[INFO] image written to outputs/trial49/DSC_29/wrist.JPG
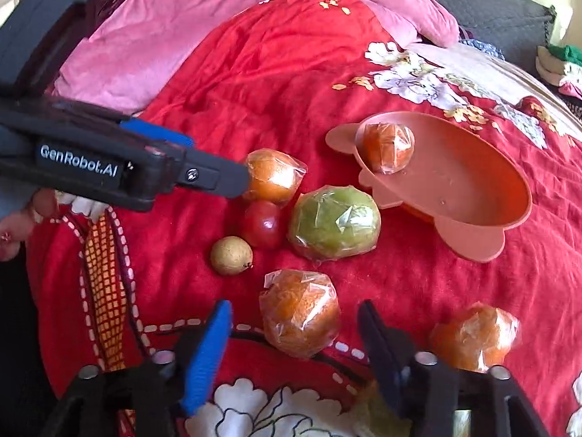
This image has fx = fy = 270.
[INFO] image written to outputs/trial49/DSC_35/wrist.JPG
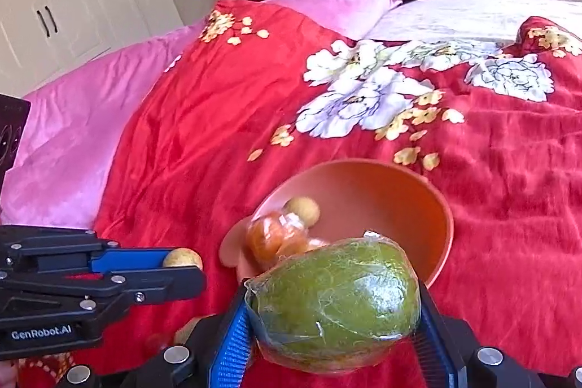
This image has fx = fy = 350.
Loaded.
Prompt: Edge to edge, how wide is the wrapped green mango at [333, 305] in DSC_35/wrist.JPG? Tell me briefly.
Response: Probably around 0.050 metres.

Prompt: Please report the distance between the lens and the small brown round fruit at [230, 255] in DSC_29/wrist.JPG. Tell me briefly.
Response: Its depth is about 0.144 metres.

